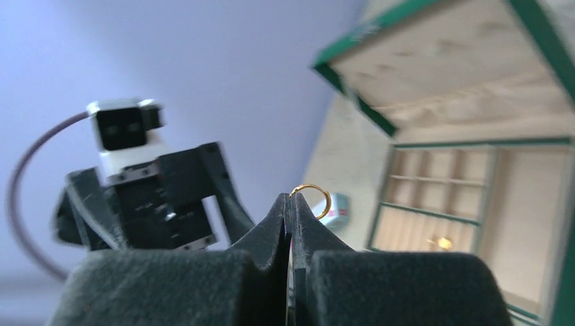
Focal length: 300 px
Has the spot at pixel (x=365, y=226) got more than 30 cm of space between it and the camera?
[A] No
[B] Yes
B
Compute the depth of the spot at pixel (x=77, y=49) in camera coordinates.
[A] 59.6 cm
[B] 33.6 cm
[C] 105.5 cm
A
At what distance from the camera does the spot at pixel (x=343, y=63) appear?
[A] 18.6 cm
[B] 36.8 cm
B
